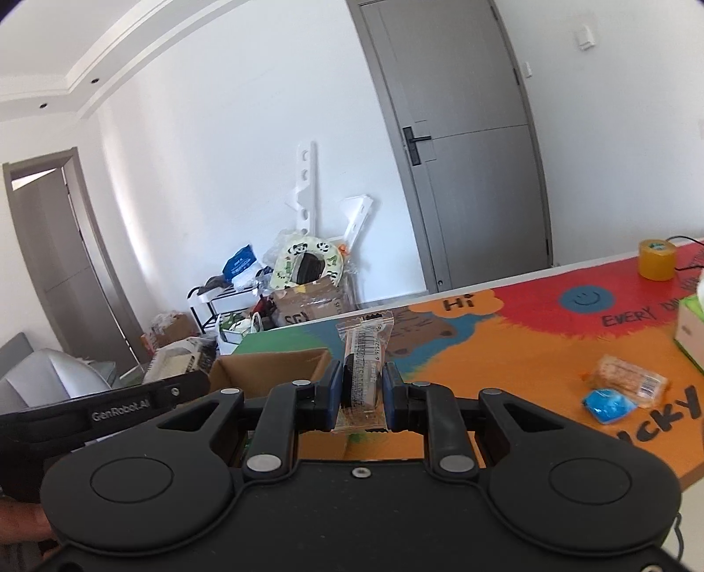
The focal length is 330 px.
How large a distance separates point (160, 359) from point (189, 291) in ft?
7.25

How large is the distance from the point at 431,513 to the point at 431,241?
1948mm

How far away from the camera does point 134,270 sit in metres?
2.28

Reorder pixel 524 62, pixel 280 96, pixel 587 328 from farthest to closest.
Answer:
pixel 280 96, pixel 524 62, pixel 587 328

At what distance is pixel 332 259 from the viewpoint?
1719 mm

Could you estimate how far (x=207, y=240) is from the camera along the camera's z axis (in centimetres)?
210.5

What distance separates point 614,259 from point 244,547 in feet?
2.28

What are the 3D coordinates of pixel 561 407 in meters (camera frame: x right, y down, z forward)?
(0.202, 0.118, 0.275)

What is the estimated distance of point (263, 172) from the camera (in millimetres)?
1869

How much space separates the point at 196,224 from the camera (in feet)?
6.78

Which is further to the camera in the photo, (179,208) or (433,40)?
(179,208)

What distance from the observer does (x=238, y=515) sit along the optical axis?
1.64 inches

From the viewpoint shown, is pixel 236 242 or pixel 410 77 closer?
pixel 410 77

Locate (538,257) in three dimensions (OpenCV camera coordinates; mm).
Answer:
(1117, -216, 1867)

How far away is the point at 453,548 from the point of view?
36 mm

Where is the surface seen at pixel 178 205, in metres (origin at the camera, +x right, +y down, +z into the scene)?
(-1.299, -0.608, 2.026)

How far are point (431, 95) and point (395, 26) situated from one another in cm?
48.7

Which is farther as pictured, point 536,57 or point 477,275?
point 477,275

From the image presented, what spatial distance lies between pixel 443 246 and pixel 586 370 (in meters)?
1.68

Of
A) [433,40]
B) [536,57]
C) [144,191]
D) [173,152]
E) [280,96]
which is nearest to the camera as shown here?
[536,57]

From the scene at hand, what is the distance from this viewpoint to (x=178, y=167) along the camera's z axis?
75.14 inches

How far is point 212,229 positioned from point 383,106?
53.99 inches

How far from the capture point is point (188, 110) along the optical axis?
68.20 inches
